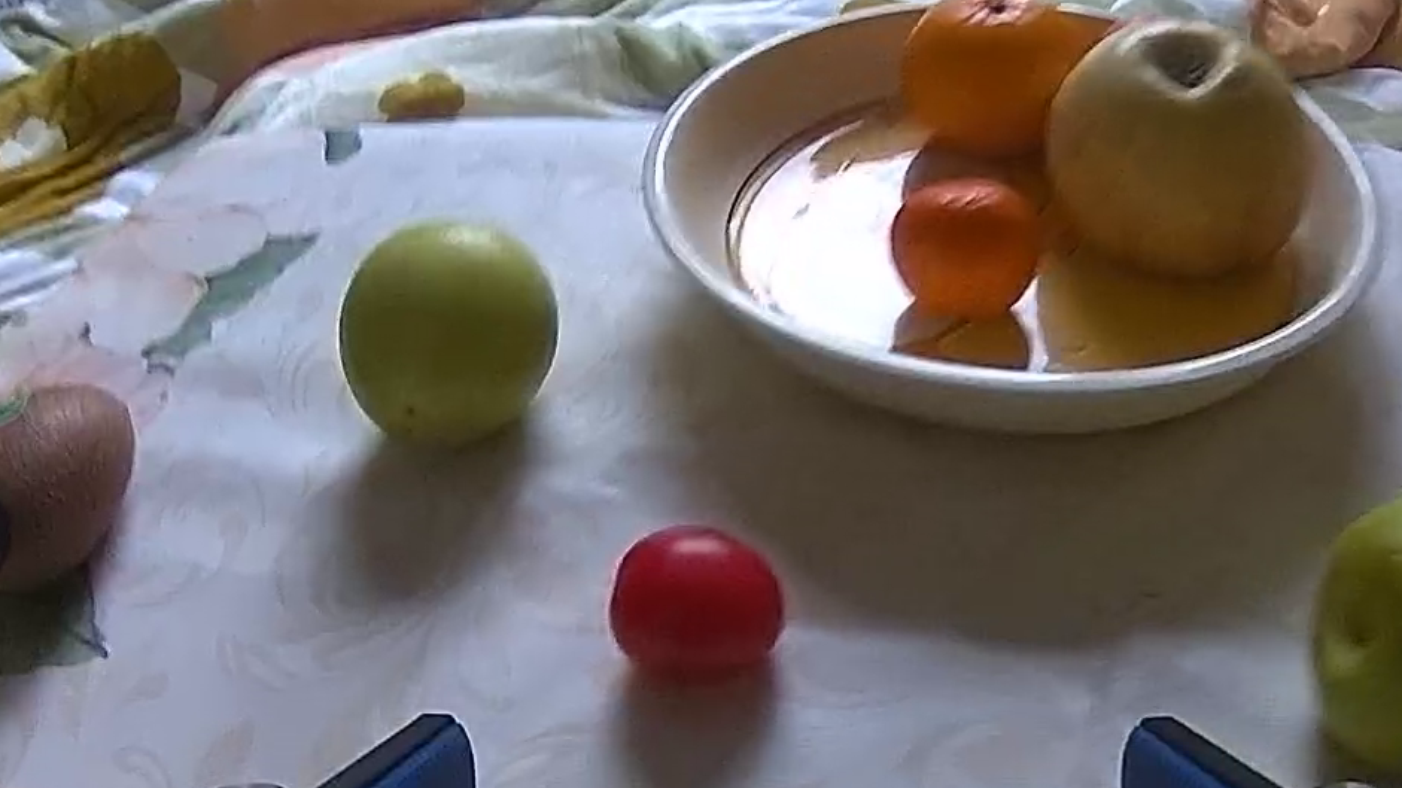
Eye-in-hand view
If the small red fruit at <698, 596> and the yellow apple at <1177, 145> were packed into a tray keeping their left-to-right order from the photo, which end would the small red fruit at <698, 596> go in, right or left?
left

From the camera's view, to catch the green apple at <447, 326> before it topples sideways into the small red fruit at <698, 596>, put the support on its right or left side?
right

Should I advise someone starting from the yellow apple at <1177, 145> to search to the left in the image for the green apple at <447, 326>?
yes

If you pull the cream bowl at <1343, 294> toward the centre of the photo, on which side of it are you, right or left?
left

